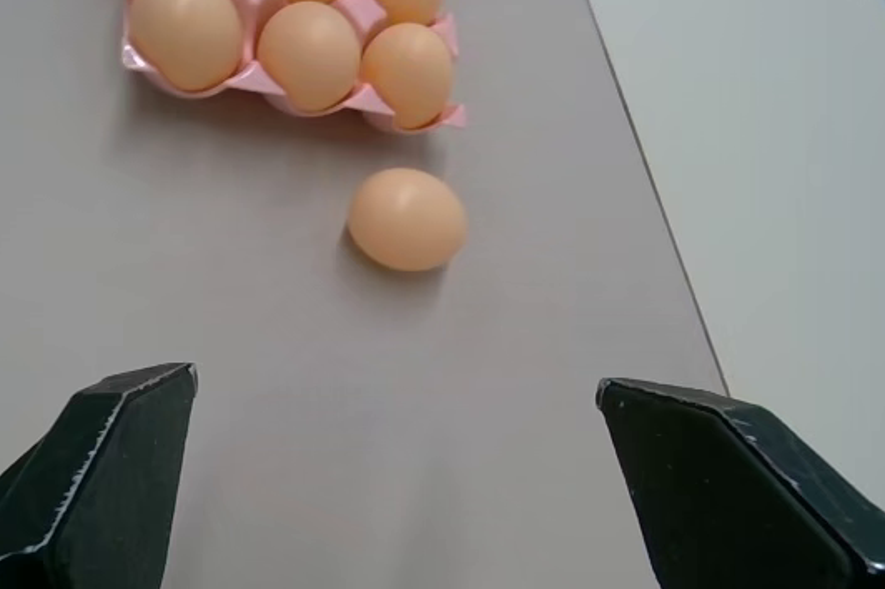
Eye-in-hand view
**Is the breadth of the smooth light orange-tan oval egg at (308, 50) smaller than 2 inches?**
Yes

